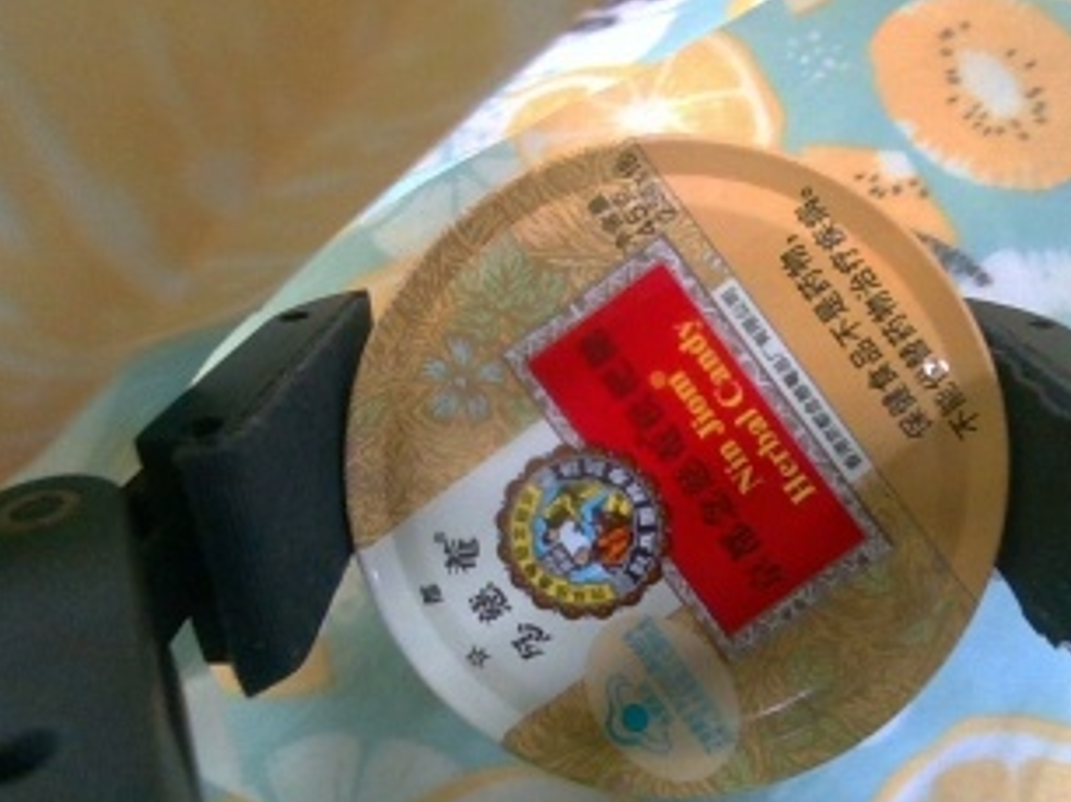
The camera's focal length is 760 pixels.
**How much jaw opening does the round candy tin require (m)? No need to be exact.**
It measures about 0.06 m.

